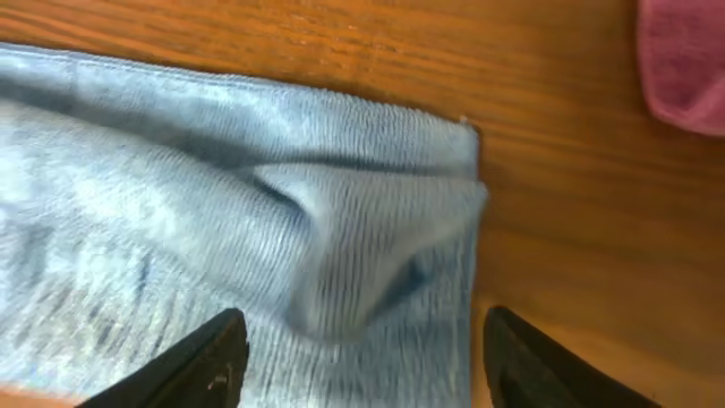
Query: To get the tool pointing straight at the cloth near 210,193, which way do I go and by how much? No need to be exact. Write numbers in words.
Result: left by five centimetres, then up by two centimetres
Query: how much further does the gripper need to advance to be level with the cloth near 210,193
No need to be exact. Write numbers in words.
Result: five centimetres
